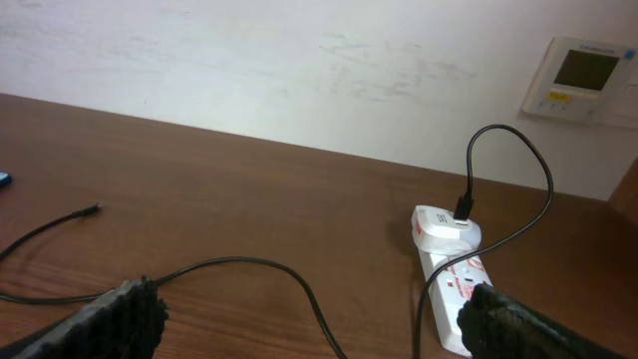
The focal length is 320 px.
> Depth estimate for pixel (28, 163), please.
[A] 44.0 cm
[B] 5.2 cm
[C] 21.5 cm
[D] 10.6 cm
A
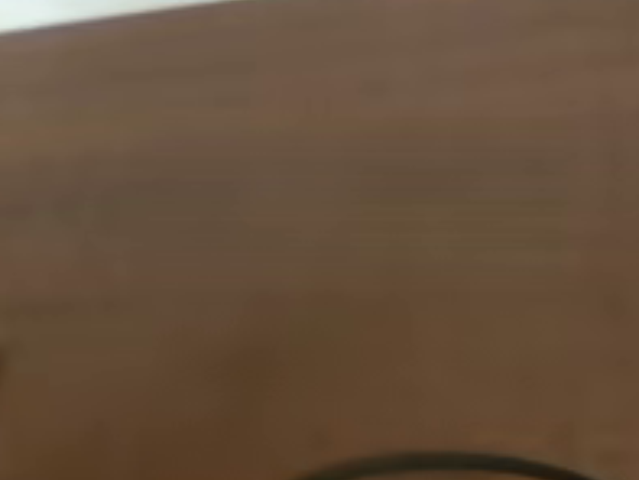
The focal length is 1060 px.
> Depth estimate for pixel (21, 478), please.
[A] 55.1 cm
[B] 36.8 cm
B
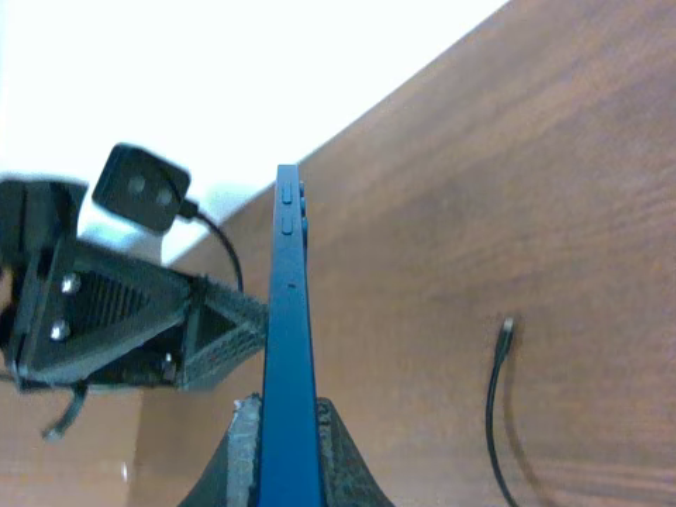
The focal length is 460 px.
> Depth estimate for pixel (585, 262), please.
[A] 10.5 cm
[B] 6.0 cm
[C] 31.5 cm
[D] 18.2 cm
C
